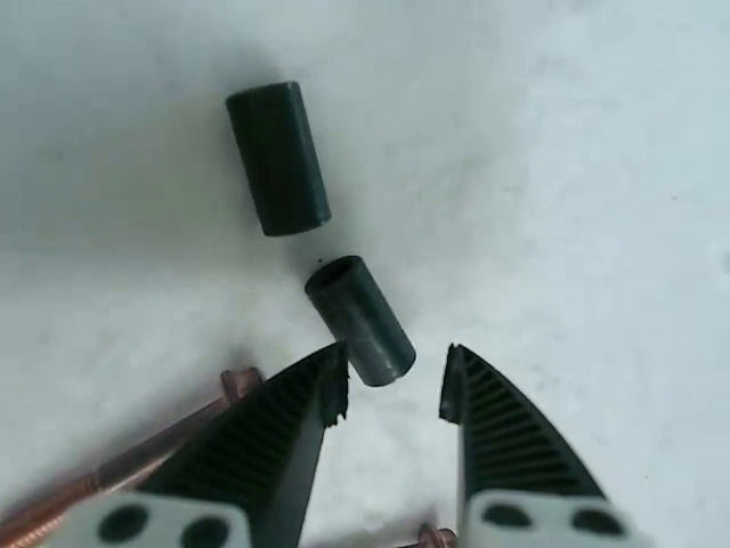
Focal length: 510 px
**Question:** What's the distance to the spot at pixel x=18, y=67 from the camera position? Measure in centimeters. Roughly is fine.
**Answer:** 11

**Question:** Please compute the straight-line distance between the spot at pixel x=18, y=67 and the black sleeve at x=358, y=319. Measure in centimeters. Roughly is fine.
**Answer:** 10

**Question:** i need the depth for the spot at pixel x=678, y=218
Measure in centimeters. Roughly is fine.
**Answer:** 21

**Question:** What's the depth to the black sleeve at x=358, y=319? Measure in centimeters. Roughly is fine.
**Answer:** 14

